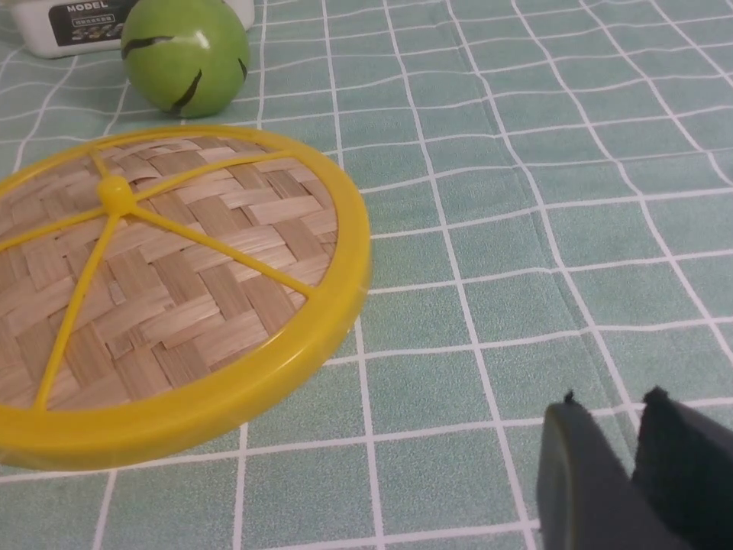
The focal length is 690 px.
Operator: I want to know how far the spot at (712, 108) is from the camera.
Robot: Around 15.8 inches.
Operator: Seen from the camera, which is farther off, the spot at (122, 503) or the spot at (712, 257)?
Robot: The spot at (712, 257) is further away.
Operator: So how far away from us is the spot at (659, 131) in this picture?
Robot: 15.3 inches, roughly.
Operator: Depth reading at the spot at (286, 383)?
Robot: Roughly 10.6 inches.
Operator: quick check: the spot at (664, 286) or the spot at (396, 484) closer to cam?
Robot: The spot at (396, 484) is closer.
